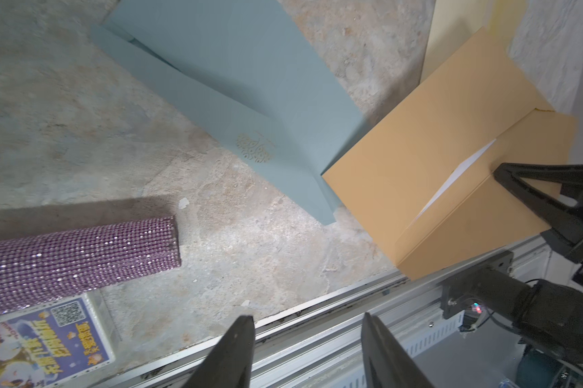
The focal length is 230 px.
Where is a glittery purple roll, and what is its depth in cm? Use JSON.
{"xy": [48, 267], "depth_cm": 13.1}
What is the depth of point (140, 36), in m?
0.146
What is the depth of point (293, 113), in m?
0.201
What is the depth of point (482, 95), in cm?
23.4
